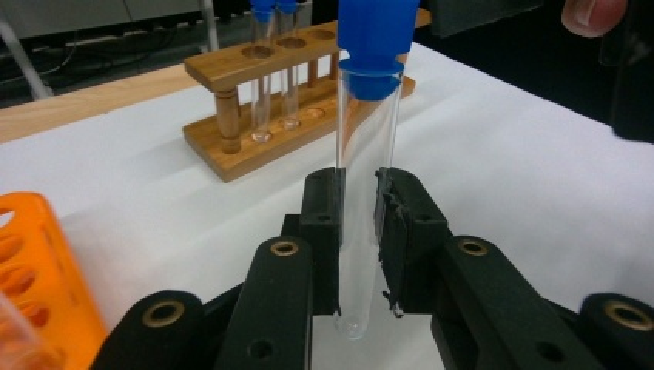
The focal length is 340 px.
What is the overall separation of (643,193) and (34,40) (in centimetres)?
222.2

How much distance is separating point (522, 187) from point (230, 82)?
0.802 ft

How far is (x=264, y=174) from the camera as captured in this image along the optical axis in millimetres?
267

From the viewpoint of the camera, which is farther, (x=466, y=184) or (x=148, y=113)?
(x=148, y=113)

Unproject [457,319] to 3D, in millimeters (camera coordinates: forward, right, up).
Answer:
(69, 27, -28)

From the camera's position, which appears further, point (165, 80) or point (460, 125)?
point (165, 80)

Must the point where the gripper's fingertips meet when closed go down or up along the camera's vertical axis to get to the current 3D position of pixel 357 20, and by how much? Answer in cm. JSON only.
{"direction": "up", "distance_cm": 3.5}

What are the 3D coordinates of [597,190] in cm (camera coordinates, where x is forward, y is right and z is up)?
(28.6, 23.3, -0.4)

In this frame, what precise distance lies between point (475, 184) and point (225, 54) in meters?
0.217

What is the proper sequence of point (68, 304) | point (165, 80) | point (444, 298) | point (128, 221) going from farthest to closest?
point (165, 80) > point (128, 221) > point (68, 304) > point (444, 298)

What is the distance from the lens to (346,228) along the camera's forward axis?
87 mm

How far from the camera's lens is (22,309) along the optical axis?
0.133 m

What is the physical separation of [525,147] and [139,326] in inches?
13.96

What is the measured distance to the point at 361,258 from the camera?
0.092 meters

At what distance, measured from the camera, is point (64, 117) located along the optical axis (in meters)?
0.332

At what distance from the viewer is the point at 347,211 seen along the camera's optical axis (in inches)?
3.28

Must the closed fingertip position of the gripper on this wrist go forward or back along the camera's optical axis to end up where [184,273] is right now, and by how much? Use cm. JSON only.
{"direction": "forward", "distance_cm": 8.7}

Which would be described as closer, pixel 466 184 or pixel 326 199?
pixel 326 199

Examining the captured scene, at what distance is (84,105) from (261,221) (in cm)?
26.4

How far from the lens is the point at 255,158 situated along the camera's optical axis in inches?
10.36

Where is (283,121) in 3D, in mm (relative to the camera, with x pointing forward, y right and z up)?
(289, -38, 56)

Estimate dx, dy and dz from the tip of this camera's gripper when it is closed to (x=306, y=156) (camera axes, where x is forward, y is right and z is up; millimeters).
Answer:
(173, -27, 33)

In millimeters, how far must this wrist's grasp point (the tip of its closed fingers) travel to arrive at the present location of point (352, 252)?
25

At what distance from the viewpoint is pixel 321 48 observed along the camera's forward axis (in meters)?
0.248

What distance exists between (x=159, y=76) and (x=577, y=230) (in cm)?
45.2

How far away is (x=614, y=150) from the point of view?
13.08 inches

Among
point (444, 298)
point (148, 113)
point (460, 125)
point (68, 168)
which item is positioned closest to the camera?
point (444, 298)
